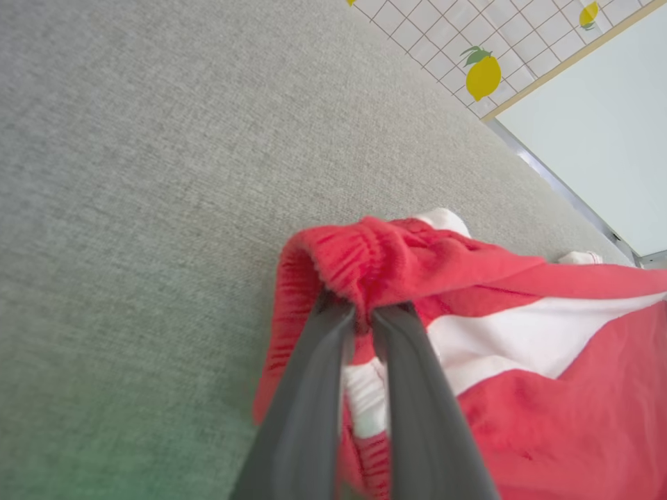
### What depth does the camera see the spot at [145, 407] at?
3 inches

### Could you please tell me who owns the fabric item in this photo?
I can't tell who owns it from the photo.

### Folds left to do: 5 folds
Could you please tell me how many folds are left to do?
5 folds

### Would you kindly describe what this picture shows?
A gripper is holding a red and white piece of fabric over a grey textured surface, with a lemon-patterned grid and a pale panel in the background.

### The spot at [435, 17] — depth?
24 inches

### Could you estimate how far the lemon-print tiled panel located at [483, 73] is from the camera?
27 inches

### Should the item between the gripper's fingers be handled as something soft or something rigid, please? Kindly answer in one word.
Soft

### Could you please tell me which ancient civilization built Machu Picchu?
Machu Picchu was built by the Inca civilization.

